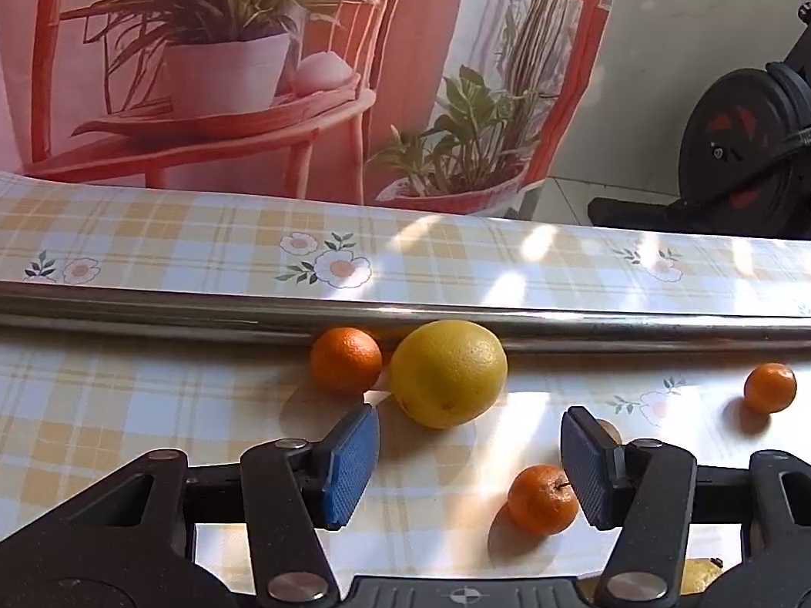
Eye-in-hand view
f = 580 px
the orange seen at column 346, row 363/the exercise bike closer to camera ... The orange
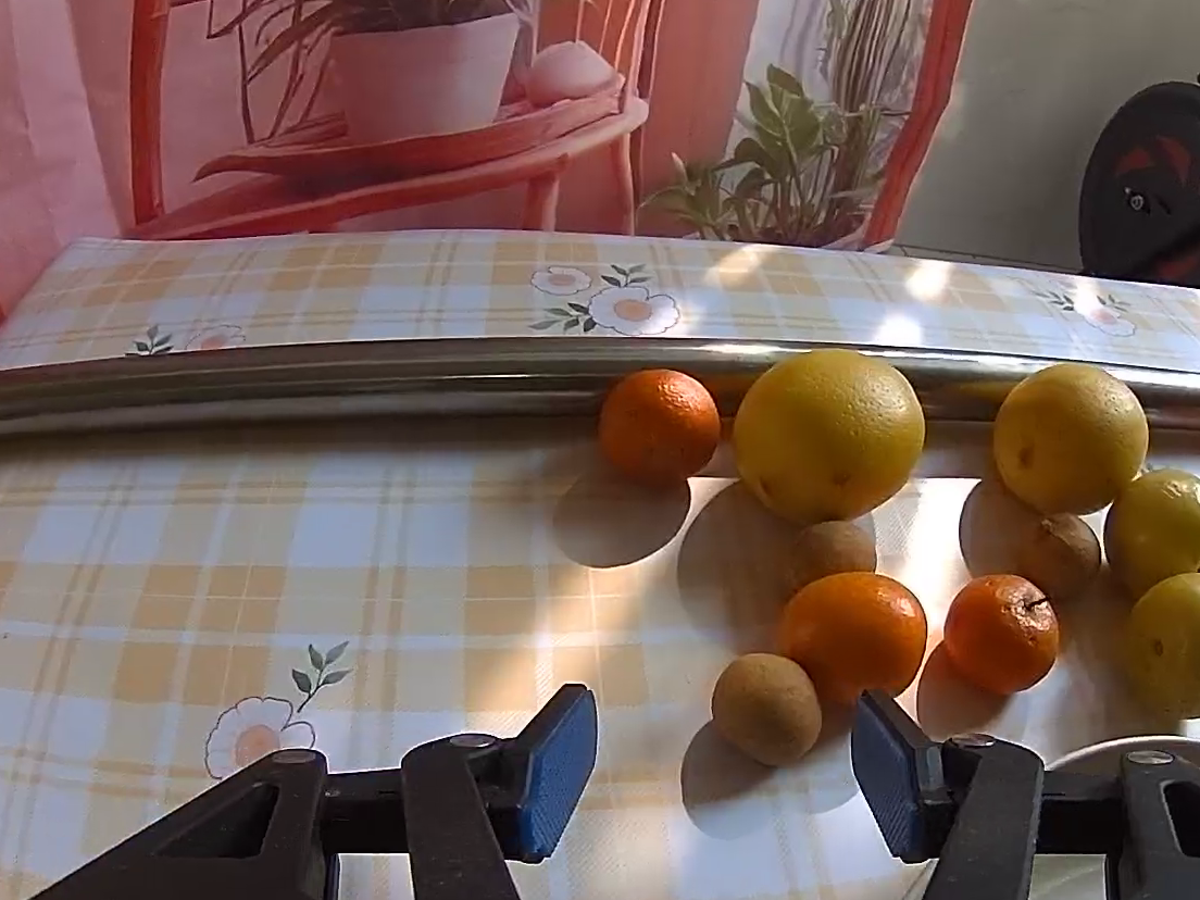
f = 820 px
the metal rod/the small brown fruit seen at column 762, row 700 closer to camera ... The small brown fruit
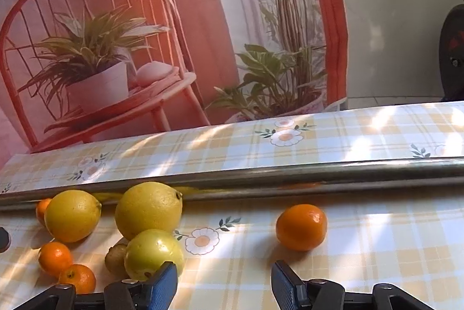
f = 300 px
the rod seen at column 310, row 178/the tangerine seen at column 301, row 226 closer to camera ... The tangerine
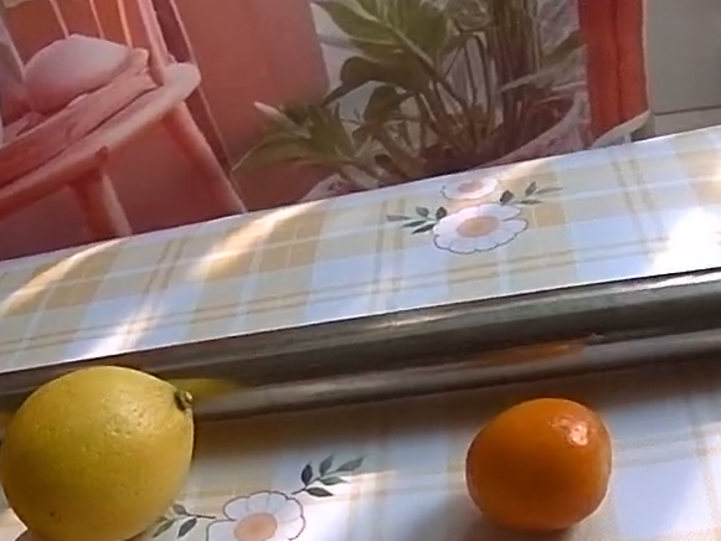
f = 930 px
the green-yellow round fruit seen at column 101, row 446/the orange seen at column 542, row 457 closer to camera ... The orange
